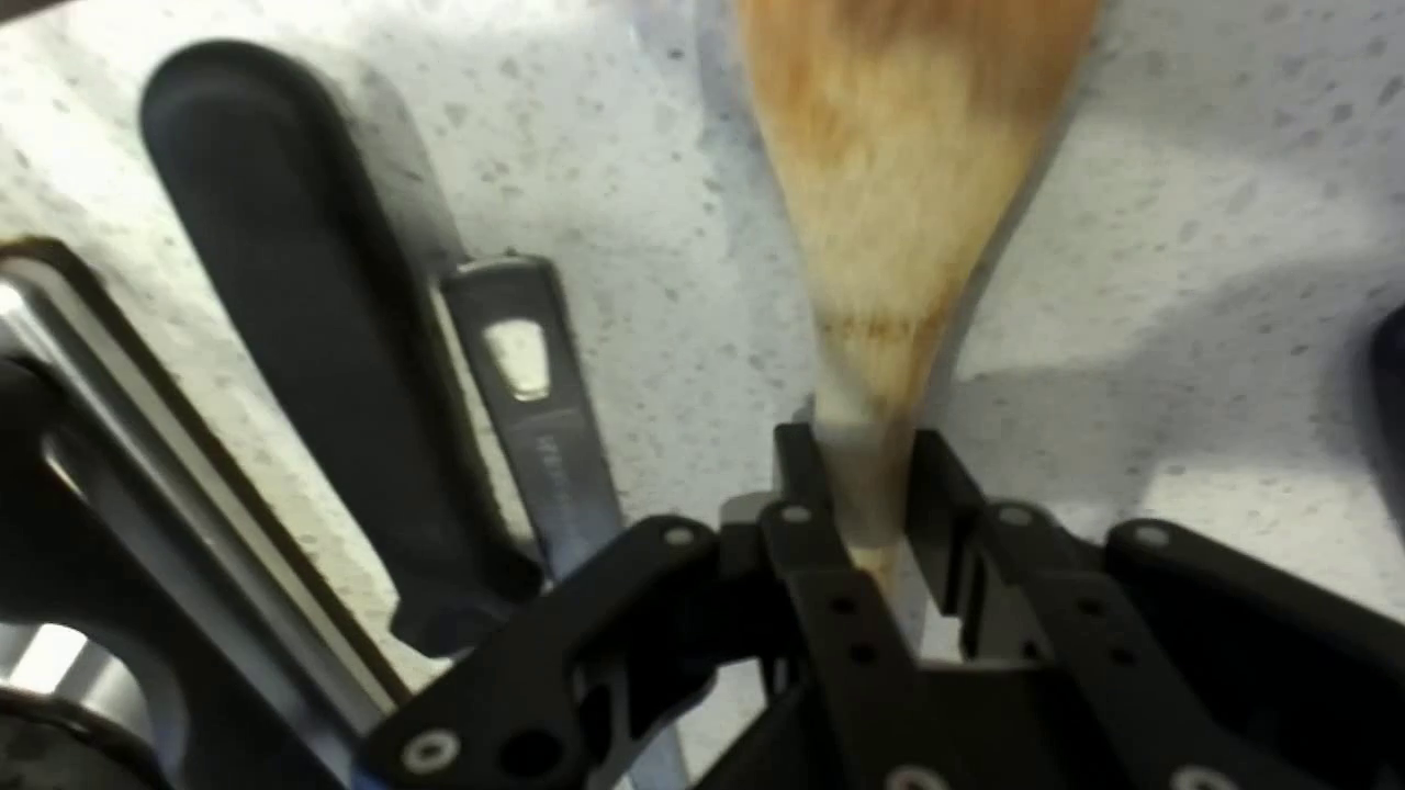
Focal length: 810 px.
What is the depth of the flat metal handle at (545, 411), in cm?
17.0
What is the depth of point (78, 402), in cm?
14.6
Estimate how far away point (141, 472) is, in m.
0.154
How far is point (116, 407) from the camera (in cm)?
15.0
